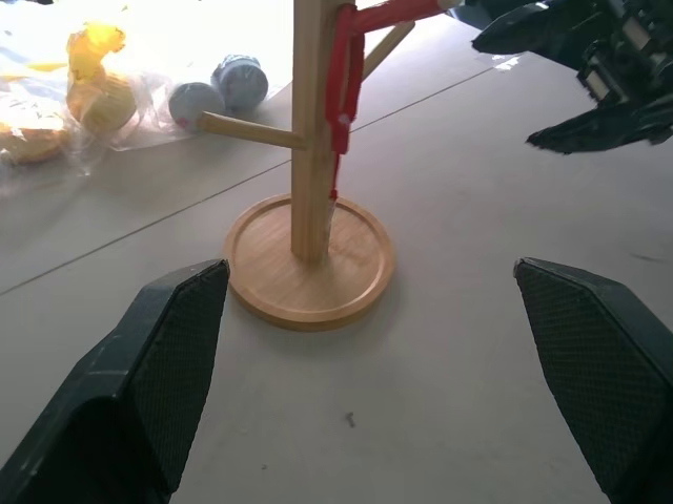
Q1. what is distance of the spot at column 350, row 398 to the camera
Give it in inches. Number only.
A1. 9.3

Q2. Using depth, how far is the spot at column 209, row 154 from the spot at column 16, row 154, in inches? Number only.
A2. 6.3

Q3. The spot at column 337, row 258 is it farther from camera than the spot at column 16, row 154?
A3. no

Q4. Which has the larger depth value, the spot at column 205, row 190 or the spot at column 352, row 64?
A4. spot at column 205, row 190

